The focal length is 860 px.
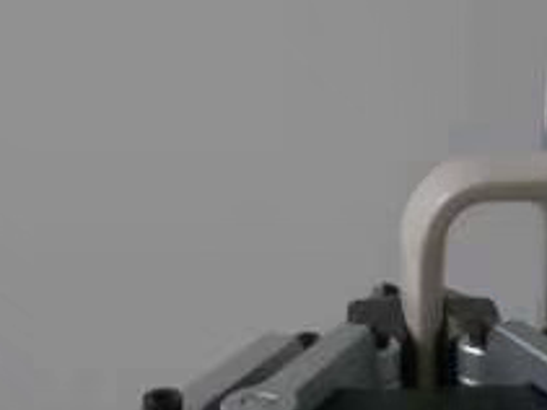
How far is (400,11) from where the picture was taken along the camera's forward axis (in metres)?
0.55

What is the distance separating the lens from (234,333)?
69.4 cm

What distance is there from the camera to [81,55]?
0.63 m

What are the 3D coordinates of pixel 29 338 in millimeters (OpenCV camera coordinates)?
(-200, 108, 752)

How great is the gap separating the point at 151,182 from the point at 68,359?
0.19m

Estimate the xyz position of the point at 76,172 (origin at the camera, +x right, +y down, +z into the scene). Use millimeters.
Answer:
(-149, -26, 677)

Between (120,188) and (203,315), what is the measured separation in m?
0.12

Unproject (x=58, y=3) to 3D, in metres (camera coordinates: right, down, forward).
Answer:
(-0.153, -0.144, 0.620)

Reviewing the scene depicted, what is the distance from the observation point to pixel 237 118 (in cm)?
62.0

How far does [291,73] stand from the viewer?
1.951ft

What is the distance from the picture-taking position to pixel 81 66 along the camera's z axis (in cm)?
63.6

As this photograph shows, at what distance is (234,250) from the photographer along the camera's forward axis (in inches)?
26.29

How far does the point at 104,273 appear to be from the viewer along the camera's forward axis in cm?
70.7

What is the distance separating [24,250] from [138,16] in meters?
0.23

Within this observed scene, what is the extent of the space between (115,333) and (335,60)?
0.989ft

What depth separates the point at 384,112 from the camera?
1.932 ft
